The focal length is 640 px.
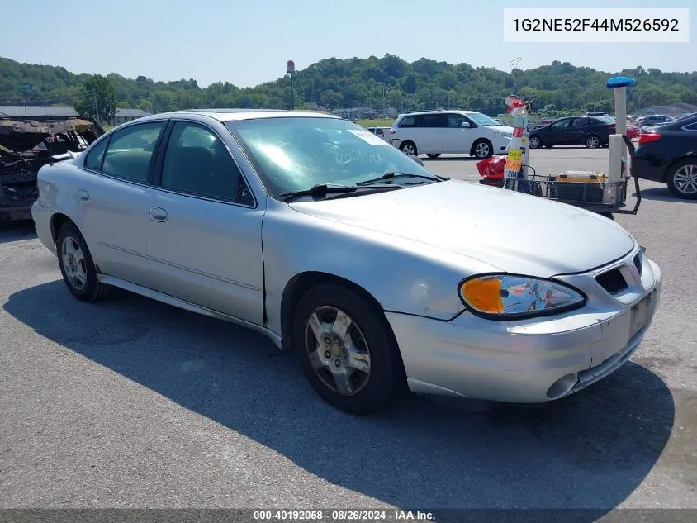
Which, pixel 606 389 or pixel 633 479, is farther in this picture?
pixel 606 389

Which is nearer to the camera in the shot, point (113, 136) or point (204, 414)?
point (204, 414)

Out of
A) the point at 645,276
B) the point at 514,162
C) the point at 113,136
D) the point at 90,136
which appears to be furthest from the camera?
the point at 90,136

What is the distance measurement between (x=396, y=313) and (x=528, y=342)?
622 millimetres

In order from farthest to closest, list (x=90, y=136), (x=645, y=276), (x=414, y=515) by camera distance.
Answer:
1. (x=90, y=136)
2. (x=645, y=276)
3. (x=414, y=515)

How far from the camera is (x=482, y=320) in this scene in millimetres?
2868

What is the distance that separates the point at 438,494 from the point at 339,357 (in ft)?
3.05

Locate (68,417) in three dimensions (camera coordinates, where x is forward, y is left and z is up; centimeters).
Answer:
(351, 154, -86)

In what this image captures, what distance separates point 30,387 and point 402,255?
2489 millimetres

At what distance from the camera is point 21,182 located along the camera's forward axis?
890 cm

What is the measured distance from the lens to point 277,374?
4031 mm

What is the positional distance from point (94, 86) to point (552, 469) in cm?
7366

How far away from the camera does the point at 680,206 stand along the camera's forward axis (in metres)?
9.86

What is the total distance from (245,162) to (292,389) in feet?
4.62

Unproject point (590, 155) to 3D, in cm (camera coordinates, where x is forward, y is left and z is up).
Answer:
(2207, -835, 364)

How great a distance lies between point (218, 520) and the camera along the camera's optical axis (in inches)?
103

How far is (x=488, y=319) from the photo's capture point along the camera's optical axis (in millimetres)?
2868

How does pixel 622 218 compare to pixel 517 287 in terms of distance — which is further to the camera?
pixel 622 218

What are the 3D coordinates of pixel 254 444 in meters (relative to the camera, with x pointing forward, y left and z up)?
(3.20, 0.47, -0.92)

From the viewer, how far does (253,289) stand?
3.77 meters

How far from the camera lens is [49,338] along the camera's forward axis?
15.5ft

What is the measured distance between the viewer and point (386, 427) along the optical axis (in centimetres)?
333

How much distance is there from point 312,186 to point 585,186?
5061 millimetres
